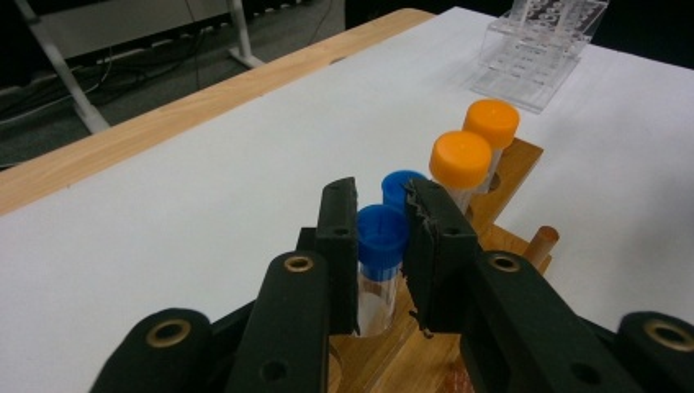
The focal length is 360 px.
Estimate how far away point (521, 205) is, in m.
0.279
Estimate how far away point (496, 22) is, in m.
0.363
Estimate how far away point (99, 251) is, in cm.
24.9
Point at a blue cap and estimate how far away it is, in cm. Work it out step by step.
Location: (382, 223)
Edge pixels: (382, 205), (382, 280)
Size in the image = 280 - 205 = 75 px
True size ≈ 1.9 cm
Depth = focal length × true size / size in the image = 360 × 1.9 / 75 = 9.1 cm
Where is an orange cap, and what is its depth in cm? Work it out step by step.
Location: (460, 153)
Edge pixels: (430, 156), (489, 163)
Size in the image = √((489 - 430)² + (163 - 156)²) = 59 px
True size ≈ 2.1 cm
Depth = focal length × true size / size in the image = 360 × 2.1 / 59 = 12.8 cm
